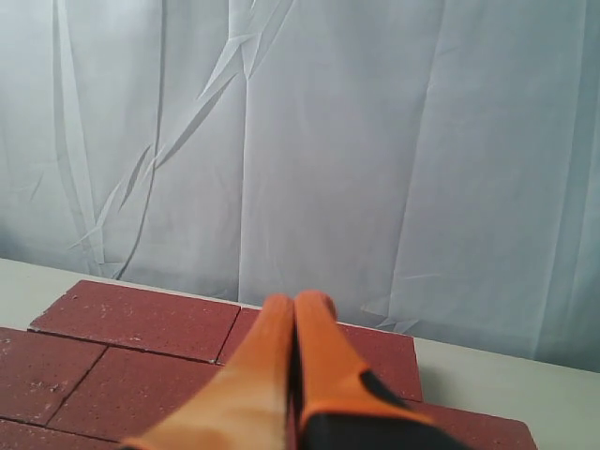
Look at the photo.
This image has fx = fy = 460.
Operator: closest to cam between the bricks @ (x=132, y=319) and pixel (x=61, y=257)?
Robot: the bricks @ (x=132, y=319)
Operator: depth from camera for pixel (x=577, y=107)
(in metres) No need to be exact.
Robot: 0.56 metres
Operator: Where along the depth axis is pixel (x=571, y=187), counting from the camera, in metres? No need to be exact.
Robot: 0.59 metres
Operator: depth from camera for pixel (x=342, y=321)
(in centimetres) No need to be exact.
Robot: 74 centimetres
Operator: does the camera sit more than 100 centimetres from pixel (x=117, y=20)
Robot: no
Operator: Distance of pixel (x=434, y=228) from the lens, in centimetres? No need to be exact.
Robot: 65 centimetres
